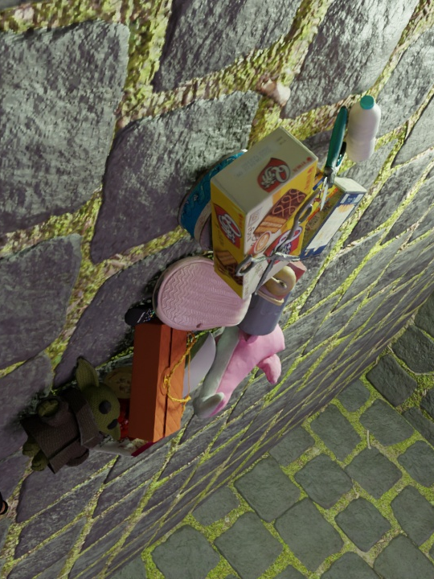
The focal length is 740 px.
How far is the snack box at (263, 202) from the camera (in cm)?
89.3
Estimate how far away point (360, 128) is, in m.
1.05
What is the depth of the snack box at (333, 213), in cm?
123.4
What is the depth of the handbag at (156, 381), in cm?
111.0
